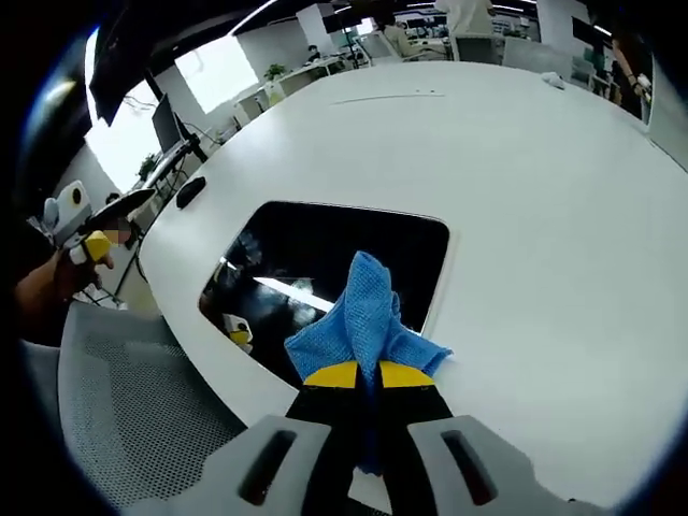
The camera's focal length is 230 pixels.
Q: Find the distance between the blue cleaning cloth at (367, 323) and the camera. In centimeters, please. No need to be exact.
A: I'd estimate 11 centimeters.
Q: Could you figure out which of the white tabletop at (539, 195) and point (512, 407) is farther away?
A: Looks like the white tabletop at (539, 195).
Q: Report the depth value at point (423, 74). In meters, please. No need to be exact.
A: 0.51 meters, roughly.
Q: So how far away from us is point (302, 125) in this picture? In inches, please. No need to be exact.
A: Its depth is about 17 inches.
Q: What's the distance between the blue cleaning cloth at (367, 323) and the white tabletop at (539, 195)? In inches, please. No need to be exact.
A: Just about 8 inches.
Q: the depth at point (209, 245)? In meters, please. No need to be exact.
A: It's 0.27 meters away.
